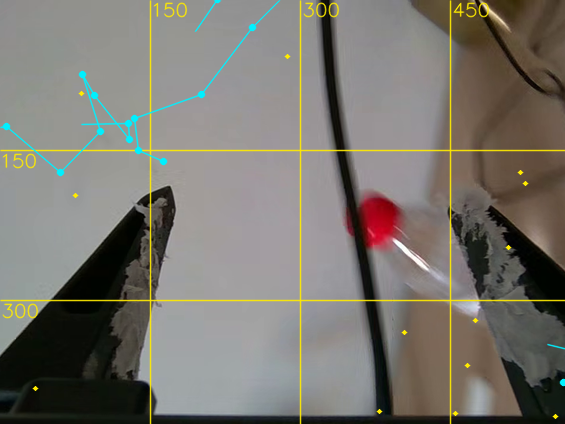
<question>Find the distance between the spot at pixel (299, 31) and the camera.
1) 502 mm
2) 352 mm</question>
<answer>1)</answer>
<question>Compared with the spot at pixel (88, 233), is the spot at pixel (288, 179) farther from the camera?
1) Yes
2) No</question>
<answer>1)</answer>
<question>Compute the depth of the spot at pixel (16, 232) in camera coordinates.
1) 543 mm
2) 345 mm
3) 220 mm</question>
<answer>2)</answer>
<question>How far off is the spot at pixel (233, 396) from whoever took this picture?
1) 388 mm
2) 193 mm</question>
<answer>1)</answer>
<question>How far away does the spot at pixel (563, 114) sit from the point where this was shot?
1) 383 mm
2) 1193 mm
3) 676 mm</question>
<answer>1)</answer>
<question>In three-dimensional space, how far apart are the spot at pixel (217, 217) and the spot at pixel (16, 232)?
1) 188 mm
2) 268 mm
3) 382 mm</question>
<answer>1)</answer>
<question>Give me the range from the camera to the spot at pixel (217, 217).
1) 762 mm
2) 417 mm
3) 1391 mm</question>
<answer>2)</answer>
